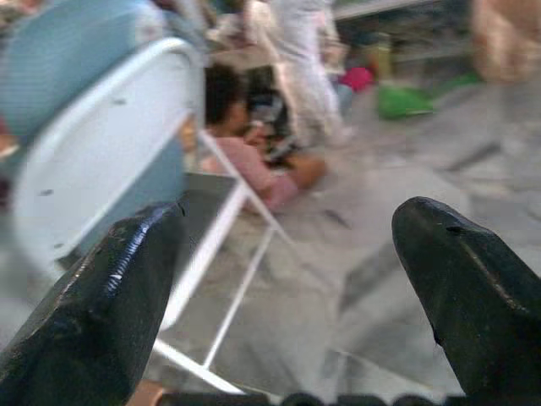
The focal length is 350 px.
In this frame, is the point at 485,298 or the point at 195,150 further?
the point at 195,150

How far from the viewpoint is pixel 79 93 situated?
455mm

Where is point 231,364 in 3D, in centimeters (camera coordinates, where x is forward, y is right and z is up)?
(90.3, -11.0, -42.7)

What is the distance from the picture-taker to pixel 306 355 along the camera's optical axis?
2.827ft

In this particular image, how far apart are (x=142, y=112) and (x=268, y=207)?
0.677 m

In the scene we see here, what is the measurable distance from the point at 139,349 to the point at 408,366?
33.70 inches

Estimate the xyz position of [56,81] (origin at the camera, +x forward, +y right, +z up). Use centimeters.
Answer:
(42.7, -26.9, 15.0)

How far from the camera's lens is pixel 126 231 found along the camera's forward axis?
73mm

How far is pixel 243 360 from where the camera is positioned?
90.1 centimetres

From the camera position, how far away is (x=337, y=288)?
95.7 centimetres

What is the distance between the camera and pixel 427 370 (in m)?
0.766

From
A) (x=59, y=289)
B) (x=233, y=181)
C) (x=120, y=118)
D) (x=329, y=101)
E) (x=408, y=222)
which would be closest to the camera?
(x=59, y=289)

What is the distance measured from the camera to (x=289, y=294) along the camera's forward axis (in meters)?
0.992

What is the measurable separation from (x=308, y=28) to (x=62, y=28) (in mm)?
866

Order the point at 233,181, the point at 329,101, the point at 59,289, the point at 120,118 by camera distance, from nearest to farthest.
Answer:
the point at 59,289
the point at 120,118
the point at 233,181
the point at 329,101

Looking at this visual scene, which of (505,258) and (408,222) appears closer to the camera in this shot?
(505,258)

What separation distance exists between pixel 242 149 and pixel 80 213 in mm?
627

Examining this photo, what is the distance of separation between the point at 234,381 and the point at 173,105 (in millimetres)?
679

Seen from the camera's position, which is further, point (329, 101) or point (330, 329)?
point (329, 101)

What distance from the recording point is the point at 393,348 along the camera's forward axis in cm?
81.5

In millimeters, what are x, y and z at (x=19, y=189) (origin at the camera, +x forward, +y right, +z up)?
(380, -279, 15)

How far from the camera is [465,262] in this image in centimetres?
6.9

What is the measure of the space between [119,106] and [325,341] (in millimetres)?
711
